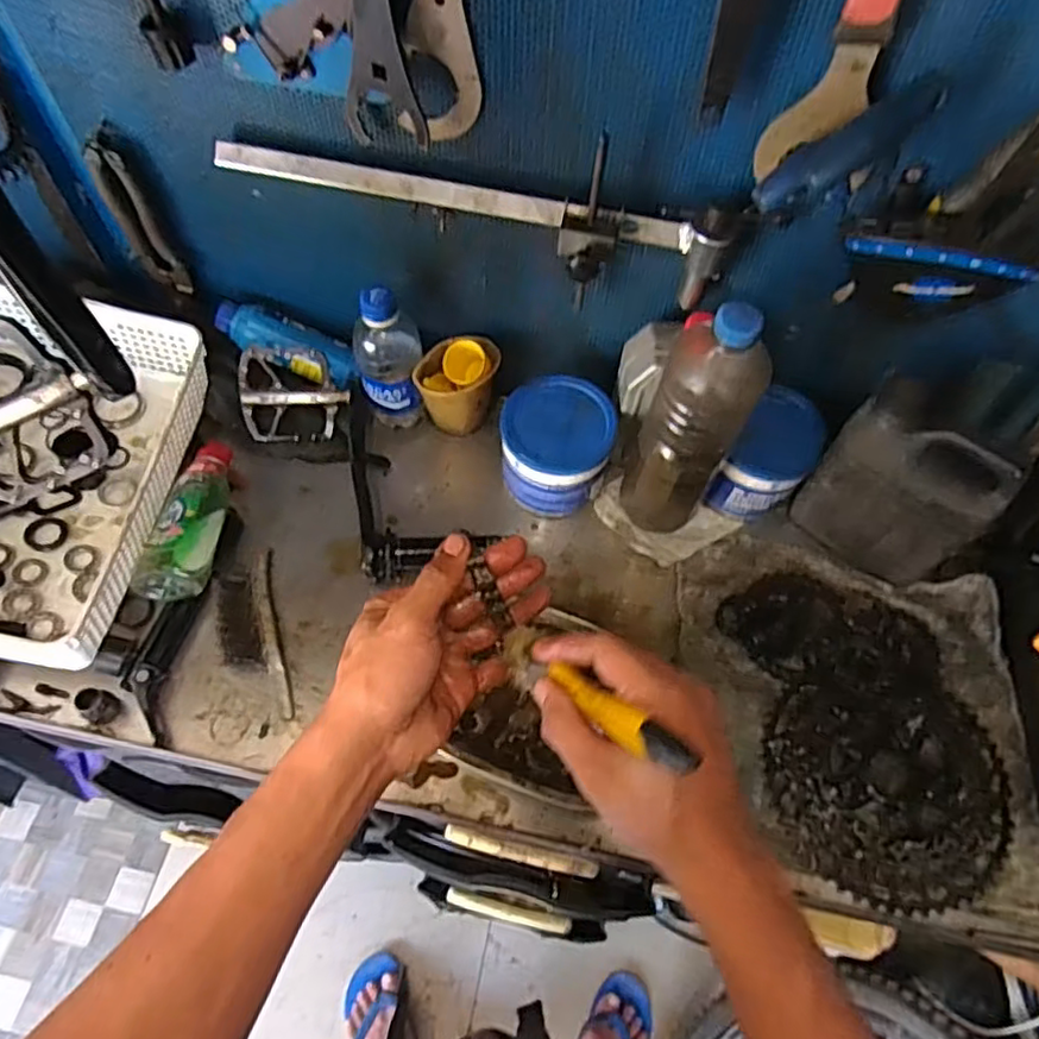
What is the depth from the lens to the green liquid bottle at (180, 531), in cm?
68.3
